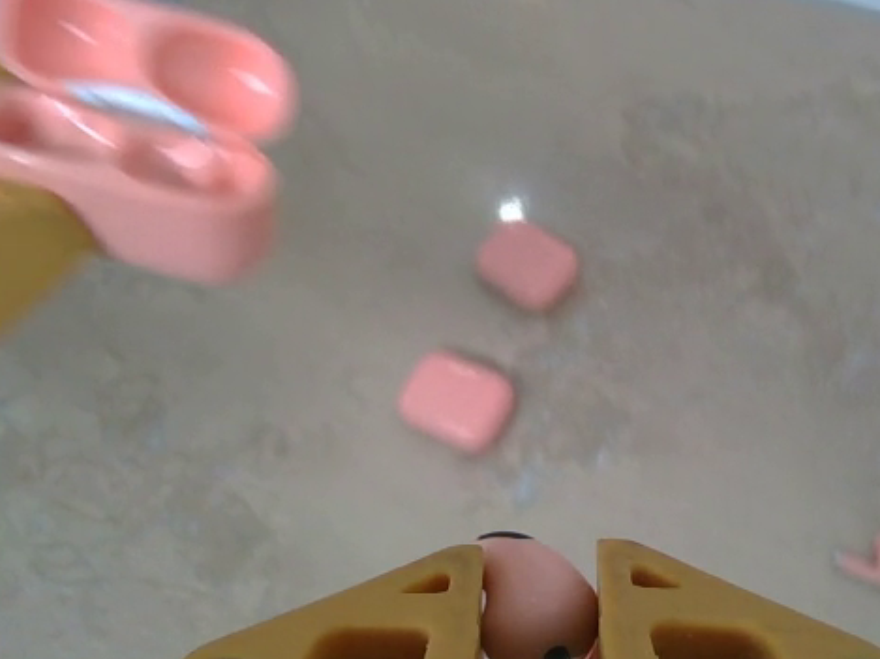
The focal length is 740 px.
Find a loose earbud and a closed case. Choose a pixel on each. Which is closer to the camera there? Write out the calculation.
Loose earbud: at (879, 562), depth ≈ 32.9 cm
Closed case: at (526, 263), depth ≈ 42.6 cm
Comparison: 32.9 < 42.6
Answer: loose earbud
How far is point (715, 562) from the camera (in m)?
0.34
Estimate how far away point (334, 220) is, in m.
0.50
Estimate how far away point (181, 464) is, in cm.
41.8
